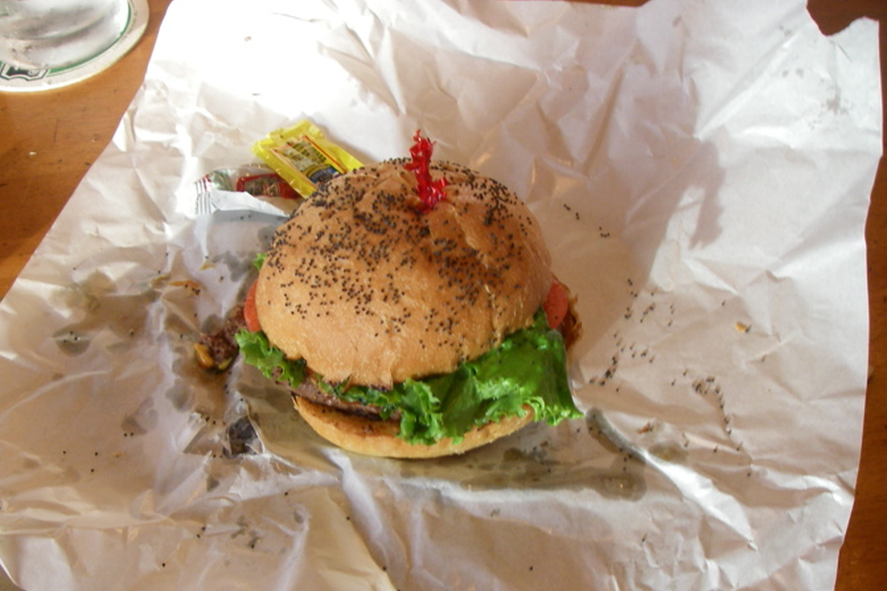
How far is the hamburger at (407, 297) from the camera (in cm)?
41.4
